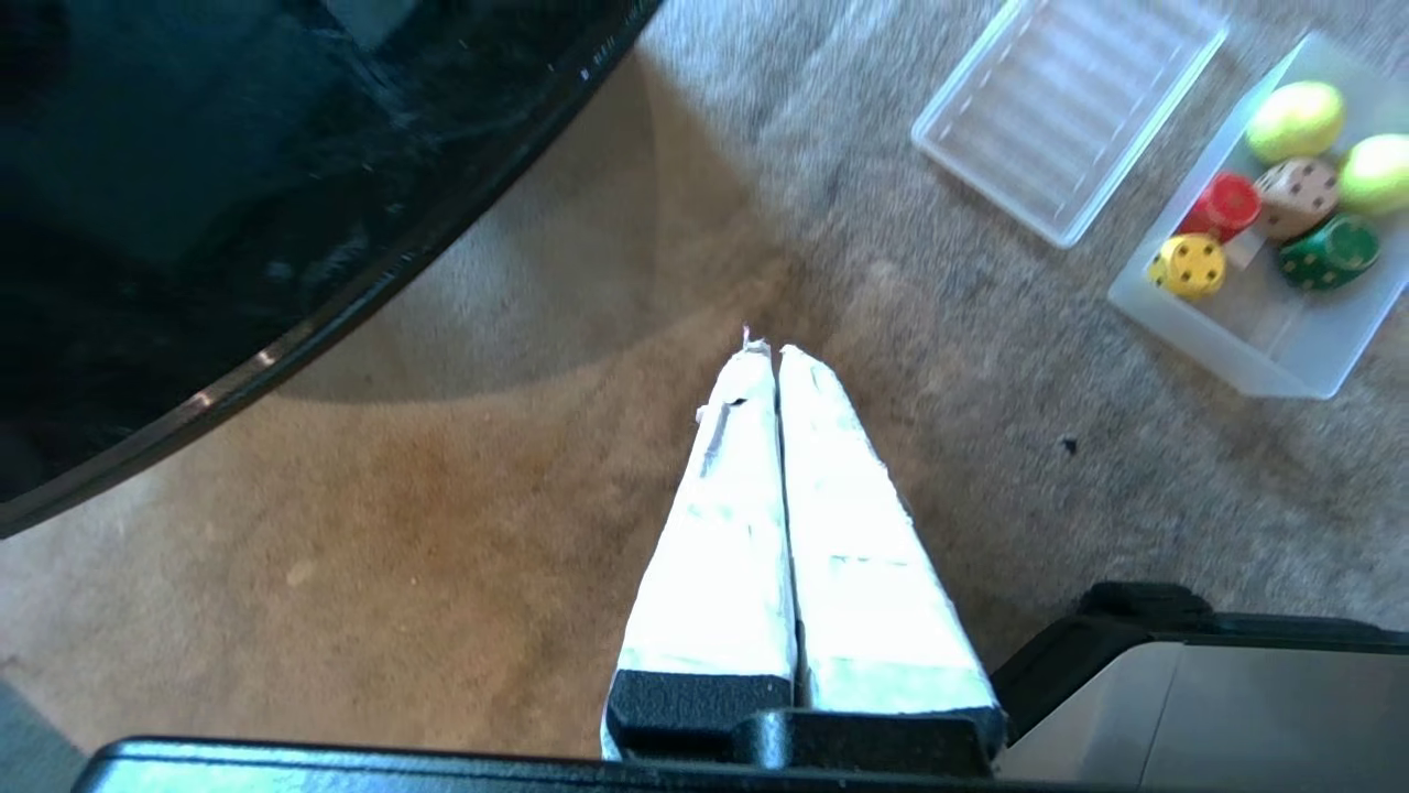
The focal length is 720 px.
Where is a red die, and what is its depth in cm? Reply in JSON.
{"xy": [1225, 210], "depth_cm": 61.7}
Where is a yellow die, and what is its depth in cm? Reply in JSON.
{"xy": [1186, 271], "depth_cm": 61.0}
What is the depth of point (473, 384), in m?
0.667
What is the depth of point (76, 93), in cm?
22.8
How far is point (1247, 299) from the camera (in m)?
0.660
